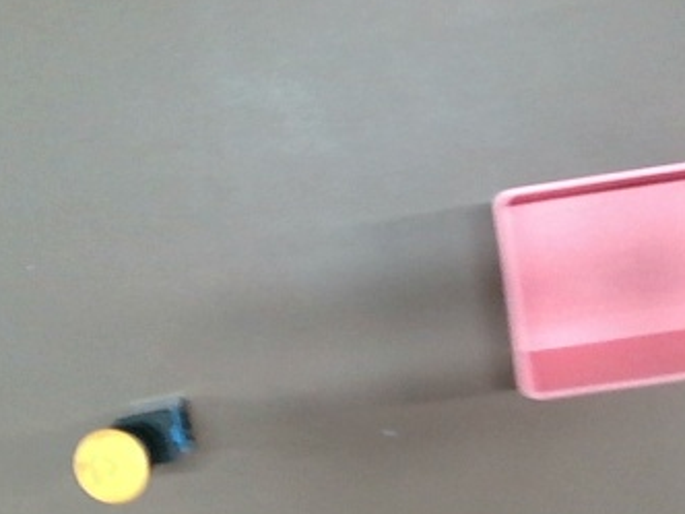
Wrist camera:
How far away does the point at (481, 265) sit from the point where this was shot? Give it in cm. It's 47.0 cm away.
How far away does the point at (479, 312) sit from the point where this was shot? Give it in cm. It's 47.3 cm away.
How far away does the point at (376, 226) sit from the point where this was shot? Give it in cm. It's 47.3 cm away.
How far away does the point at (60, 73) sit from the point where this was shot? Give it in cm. It's 47.7 cm away.
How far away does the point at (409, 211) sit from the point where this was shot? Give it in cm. It's 47.1 cm away.
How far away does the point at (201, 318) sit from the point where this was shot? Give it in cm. It's 48.5 cm away.
